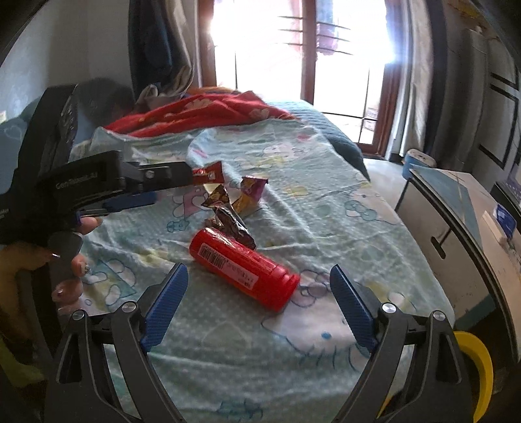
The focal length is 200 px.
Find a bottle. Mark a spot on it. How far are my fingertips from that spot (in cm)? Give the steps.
Where the fingertips would meet: at (260, 268), depth ≈ 12.9 cm
Bottle: at (244, 272), depth ≈ 14.6 cm
Forward = object depth - fingertip depth = 14.6 - 12.9 = 1.7 cm
Right of the fingertips ≈ -1.2 cm
Down from the fingertips ≈ 0.8 cm
Total distance = √(forward² + right² + down²) = √(1.7² + (-1.2)² + 0.8²) = 2.2 cm
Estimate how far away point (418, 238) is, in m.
0.639
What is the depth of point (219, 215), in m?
0.202
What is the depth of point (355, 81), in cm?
135.9
